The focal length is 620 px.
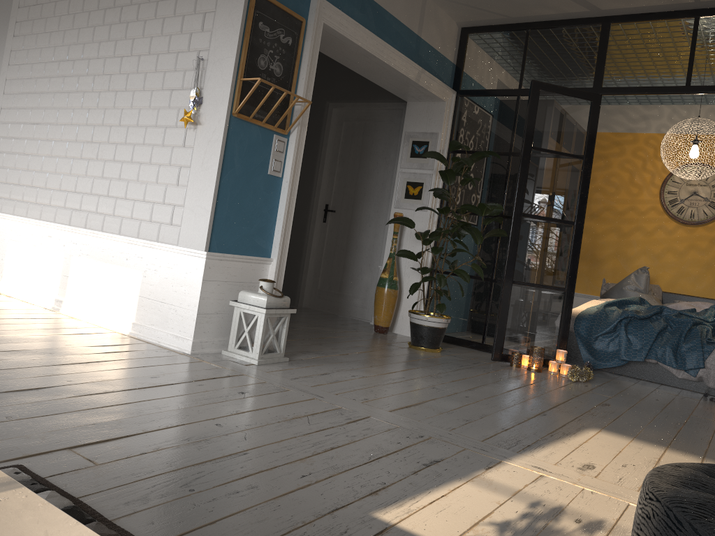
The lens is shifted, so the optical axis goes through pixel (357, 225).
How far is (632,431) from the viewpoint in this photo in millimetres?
3290

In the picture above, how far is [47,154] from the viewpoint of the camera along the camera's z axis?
15.0 feet

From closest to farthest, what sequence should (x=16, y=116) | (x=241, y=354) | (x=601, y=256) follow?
(x=241, y=354) < (x=16, y=116) < (x=601, y=256)

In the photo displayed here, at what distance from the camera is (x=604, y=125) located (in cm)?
772

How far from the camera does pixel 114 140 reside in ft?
13.6

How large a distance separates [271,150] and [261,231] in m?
0.52

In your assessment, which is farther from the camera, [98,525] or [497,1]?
[497,1]

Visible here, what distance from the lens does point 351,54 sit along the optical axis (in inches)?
189

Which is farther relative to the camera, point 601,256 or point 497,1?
point 601,256

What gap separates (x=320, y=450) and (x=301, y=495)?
1.37ft

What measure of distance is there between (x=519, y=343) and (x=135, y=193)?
3169 millimetres

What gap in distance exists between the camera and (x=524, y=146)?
502 cm

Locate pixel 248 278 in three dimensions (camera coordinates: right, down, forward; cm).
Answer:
(-69, 33, 389)

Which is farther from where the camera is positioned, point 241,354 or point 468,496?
point 241,354

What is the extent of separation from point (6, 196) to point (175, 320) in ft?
7.18

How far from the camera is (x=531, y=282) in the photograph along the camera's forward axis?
505 cm

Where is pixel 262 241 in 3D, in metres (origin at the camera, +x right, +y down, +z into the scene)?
(-0.61, 0.10, 3.96)

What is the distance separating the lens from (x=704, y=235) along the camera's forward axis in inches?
275

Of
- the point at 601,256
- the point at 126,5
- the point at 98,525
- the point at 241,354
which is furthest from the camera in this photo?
the point at 601,256

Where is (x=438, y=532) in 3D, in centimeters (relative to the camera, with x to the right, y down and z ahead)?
(23, 86, 172)

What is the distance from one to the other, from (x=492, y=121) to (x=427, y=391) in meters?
3.02

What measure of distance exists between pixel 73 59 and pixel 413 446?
12.3 ft

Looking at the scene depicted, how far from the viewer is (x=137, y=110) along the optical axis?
404cm
